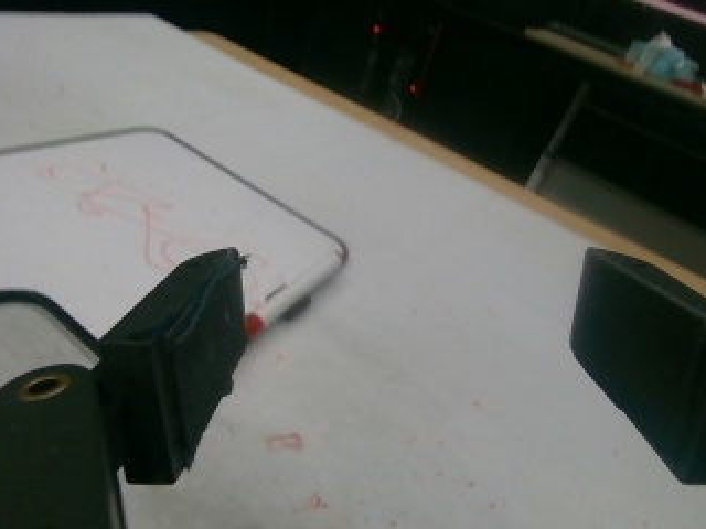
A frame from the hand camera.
what is distance of the spot at pixel (60, 206) to the camera
Answer:
28.0 cm.
Which is farther away in this picture, the marker near (285, 296) or the whiteboard near (124, 188)?
Answer:
The whiteboard.
Does the spot at pixel (91, 71) fall at a range of less than 60 cm from the camera? Yes or no?
Answer:
Yes.
Can you tell me which is farther away, the spot at pixel (340, 508) or the spot at pixel (501, 287)?
Answer:
The spot at pixel (501, 287).
